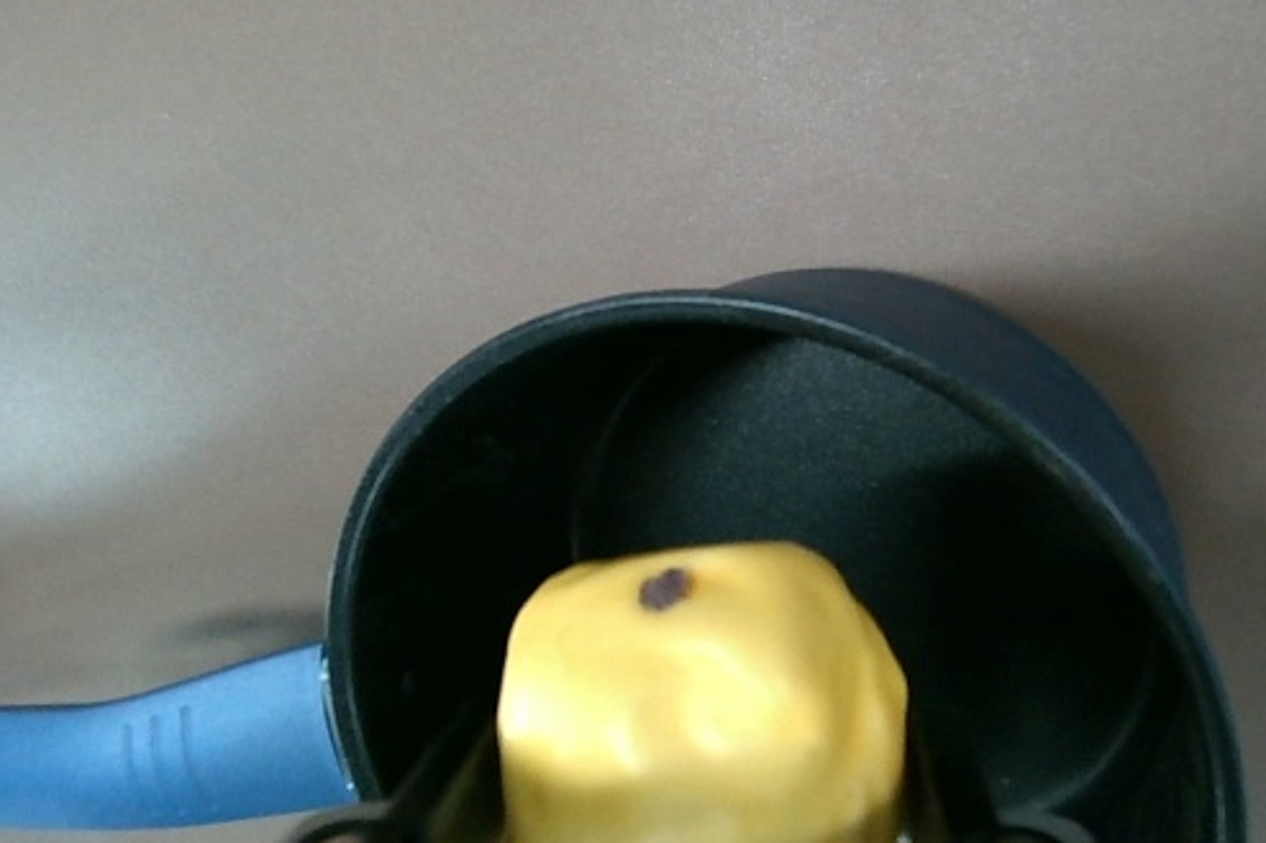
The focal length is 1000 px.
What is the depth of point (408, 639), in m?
0.195
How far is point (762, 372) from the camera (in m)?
0.237
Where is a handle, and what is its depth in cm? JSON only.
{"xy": [224, 744], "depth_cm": 26.0}
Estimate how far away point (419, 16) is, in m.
0.259
